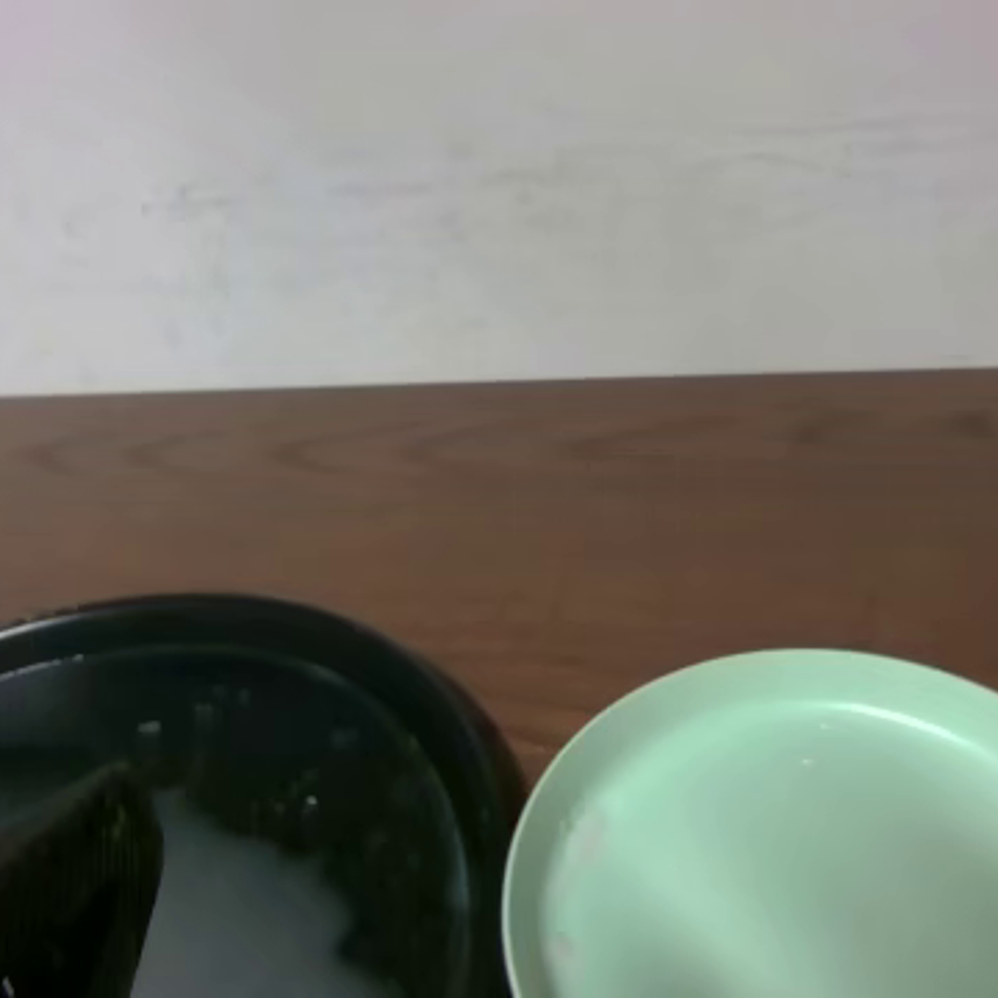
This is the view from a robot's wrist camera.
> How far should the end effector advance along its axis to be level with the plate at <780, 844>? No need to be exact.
14 cm
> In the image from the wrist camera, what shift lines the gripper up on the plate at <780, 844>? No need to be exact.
Right by 6 cm; down by 14 cm
